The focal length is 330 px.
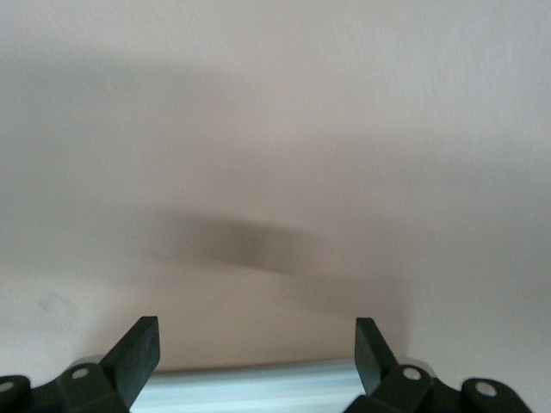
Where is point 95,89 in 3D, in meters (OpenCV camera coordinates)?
(-0.100, -0.066, 0.181)

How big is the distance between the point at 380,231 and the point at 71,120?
195mm

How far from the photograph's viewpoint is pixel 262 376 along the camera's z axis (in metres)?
0.258

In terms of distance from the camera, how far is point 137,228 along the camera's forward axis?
0.215 m

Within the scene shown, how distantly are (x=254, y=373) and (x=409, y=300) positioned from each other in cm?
13.1

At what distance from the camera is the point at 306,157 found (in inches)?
7.63

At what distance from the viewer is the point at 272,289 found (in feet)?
0.760

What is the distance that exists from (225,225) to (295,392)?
13.8 centimetres

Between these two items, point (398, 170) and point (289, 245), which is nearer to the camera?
point (398, 170)

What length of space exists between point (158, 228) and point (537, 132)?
231 millimetres

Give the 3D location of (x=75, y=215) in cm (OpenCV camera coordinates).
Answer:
(-13.0, 0.3, 21.2)

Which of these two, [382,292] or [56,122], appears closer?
[56,122]

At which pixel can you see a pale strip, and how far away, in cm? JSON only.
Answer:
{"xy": [250, 390], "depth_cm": 25.1}

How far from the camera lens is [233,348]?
254mm

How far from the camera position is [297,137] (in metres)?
0.190

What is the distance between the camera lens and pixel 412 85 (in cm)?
17.7

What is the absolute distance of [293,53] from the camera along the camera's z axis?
17.2 centimetres

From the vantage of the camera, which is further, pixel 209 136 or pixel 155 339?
pixel 209 136
